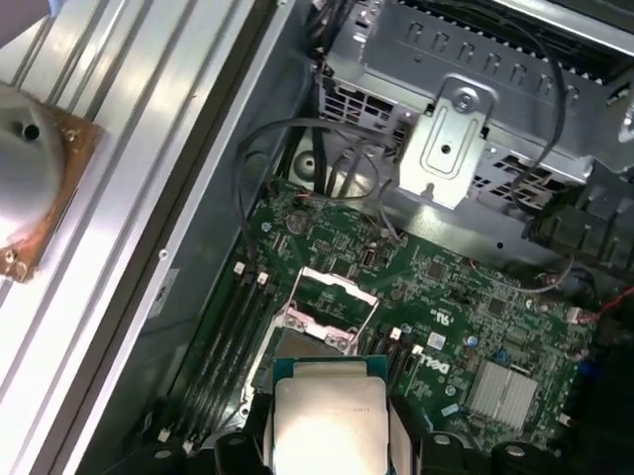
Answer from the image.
Where along the depth axis is the spot at 486,336, counting from the camera? I need it in inches.

~12.8 inches

Tell me the distance from the viewpoint to the spot at 228,257. I need it in inches.

~13.0 inches

What is the distance between the camera and the spot at 70,130? I need it in inches.

~14.0 inches

Depth to the spot at 408,355, please. I need it in inches.

~12.4 inches

